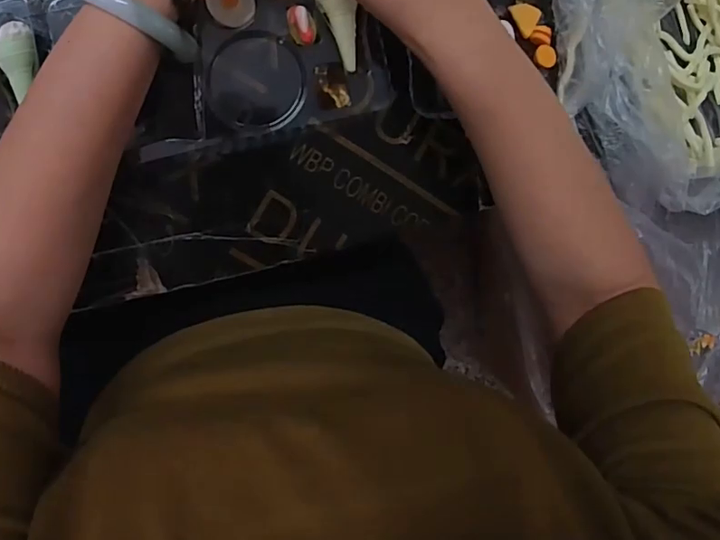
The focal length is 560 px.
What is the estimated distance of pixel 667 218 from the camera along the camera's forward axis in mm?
473

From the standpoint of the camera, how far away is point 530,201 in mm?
309

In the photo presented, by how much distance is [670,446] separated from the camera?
235 mm

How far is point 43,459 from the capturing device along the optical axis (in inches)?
8.43

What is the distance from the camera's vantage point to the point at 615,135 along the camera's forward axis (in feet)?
1.29

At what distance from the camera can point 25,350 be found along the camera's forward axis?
0.23 meters

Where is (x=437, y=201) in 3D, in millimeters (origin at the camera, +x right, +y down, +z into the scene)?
(54, -46, 380)

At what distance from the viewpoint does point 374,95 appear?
352 millimetres

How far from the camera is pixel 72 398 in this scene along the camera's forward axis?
1.412 feet

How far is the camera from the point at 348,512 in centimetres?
20.7
